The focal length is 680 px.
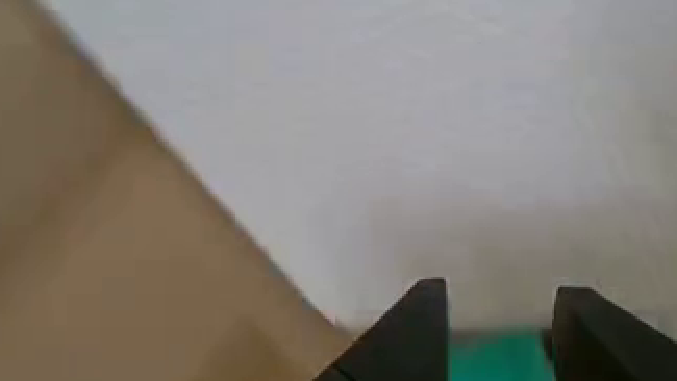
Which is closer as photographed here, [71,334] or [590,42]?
[590,42]

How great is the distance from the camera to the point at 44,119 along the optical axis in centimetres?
16.3

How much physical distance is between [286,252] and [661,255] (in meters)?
0.099

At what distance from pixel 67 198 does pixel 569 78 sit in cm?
11.4

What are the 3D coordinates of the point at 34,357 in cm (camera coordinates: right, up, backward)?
(-6.2, -3.5, -15.1)

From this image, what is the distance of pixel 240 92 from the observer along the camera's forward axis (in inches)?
5.95

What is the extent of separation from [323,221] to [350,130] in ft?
0.116

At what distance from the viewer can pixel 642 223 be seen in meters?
0.132

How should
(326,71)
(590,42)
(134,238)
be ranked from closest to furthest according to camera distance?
(590,42)
(326,71)
(134,238)

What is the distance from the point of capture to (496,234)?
0.497ft

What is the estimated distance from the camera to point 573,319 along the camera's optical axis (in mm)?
89

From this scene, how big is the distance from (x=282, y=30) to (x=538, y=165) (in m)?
0.057

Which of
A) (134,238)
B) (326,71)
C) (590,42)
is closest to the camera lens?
(590,42)

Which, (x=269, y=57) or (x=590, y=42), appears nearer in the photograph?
(x=590, y=42)

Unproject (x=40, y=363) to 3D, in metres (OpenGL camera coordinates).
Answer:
(-0.061, -0.036, -0.151)

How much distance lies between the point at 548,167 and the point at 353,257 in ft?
0.216

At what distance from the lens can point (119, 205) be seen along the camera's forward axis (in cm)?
17.2

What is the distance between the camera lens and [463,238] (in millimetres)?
157

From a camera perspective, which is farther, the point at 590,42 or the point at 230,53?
the point at 230,53

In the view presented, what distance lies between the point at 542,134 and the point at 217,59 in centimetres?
6.9

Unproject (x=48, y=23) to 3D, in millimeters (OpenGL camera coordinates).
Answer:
(-66, 39, -168)

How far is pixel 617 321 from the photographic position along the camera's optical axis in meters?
0.084

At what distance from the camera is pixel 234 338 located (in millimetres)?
188
